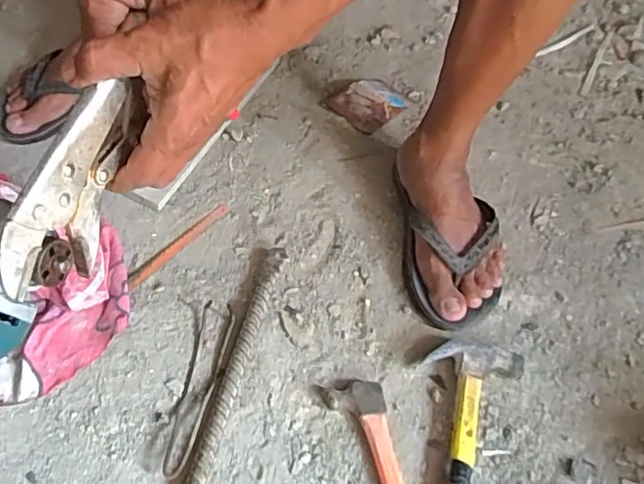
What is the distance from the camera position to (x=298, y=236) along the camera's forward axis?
685 mm

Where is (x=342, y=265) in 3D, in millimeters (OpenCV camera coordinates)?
(17, 26, 681)

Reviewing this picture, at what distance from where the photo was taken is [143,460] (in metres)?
0.519

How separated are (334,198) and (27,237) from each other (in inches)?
18.74

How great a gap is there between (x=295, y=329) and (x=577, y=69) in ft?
2.074

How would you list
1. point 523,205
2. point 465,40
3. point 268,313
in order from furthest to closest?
1. point 523,205
2. point 268,313
3. point 465,40

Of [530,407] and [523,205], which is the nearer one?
[530,407]

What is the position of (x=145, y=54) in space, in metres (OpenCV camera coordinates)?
(-0.096, -0.101, 0.295)

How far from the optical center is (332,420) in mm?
579

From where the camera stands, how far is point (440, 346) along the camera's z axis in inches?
24.56

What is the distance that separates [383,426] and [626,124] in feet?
1.955

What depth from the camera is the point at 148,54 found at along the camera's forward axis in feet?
0.969

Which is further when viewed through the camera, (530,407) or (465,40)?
(530,407)

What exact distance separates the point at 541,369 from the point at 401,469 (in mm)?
196

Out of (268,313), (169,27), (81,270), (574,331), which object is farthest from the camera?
(574,331)

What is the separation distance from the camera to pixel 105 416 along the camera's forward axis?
1.746 ft

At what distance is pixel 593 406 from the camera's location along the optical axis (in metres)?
0.638

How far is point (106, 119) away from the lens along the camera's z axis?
0.312 meters

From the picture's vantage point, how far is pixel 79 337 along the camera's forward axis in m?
0.562

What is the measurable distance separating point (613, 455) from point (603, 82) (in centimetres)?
56.1

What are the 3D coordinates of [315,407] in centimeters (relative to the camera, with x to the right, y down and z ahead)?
(-1.3, 16.2, 58.2)

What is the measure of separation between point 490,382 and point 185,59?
0.478m

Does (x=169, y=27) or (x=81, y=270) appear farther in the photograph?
(x=81, y=270)
